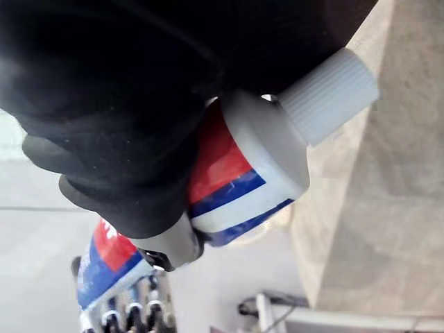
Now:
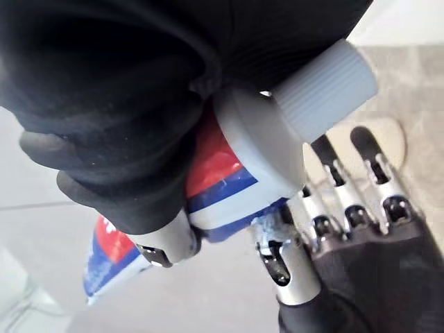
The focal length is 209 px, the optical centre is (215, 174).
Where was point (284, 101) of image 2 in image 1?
moved
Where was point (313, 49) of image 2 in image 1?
on the gripper
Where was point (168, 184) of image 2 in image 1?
on the gripper
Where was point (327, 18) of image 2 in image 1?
on the gripper
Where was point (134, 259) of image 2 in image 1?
on the gripper
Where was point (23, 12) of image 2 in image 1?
on the gripper
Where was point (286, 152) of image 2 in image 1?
moved
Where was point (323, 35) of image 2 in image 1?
on the gripper
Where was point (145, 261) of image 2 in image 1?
on the gripper
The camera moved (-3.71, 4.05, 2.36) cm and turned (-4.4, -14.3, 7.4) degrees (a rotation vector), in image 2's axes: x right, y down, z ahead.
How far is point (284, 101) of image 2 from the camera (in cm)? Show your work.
Match in image 1: it moved, so can't triangulate
Estimated depth ≈ 8.0 cm
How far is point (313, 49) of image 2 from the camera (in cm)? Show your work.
Match in image 1: it moves with the camera, so can't triangulate
Estimated depth ≈ 7.7 cm
